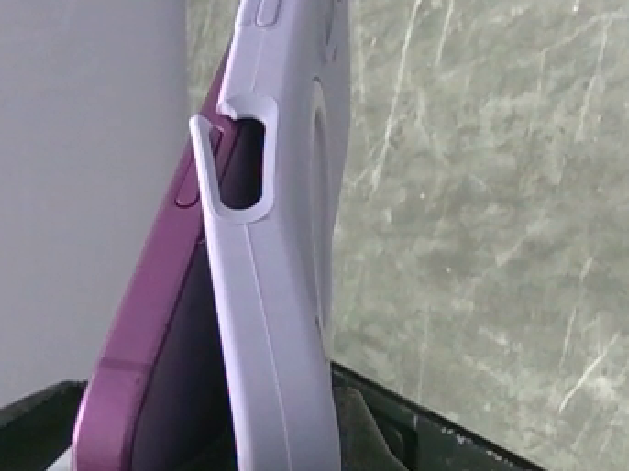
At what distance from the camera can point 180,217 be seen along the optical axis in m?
0.120

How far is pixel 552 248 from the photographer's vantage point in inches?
13.82

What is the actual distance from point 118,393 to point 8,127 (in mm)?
644

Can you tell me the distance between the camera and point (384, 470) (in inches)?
3.79

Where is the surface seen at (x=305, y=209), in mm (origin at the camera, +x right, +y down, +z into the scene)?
(-1, -4, 121)

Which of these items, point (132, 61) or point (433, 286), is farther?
point (132, 61)

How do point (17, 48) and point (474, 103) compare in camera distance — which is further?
point (17, 48)

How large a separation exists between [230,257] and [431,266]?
331 mm

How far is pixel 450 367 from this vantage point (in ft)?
1.371

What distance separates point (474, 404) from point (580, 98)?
162 mm

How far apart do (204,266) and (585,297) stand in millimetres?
256

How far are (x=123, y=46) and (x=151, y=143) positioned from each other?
3.45 inches

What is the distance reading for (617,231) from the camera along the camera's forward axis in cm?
32.1

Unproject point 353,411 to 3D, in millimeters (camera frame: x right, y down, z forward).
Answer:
(6, 28, 123)

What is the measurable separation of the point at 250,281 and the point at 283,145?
27 millimetres

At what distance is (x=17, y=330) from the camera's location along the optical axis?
721 mm

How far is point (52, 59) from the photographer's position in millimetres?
698

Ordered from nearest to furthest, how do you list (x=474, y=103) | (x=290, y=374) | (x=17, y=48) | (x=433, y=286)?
1. (x=290, y=374)
2. (x=474, y=103)
3. (x=433, y=286)
4. (x=17, y=48)

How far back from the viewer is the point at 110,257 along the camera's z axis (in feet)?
2.452

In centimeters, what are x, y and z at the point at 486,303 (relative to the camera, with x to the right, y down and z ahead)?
(8.5, 3.4, 39.0)

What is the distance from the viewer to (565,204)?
344 millimetres

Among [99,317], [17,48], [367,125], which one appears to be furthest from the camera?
[99,317]

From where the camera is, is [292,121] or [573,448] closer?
[292,121]
